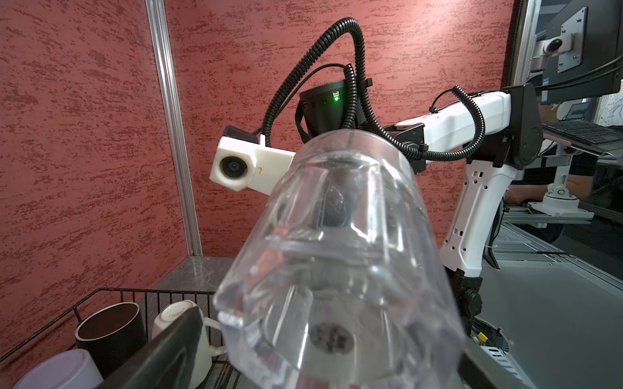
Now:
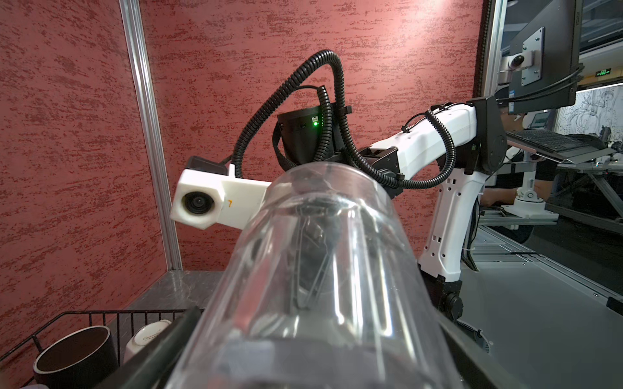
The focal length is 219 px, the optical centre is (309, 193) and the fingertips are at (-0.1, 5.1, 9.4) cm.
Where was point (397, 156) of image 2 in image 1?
[423, 131]
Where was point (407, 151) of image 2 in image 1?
[434, 129]
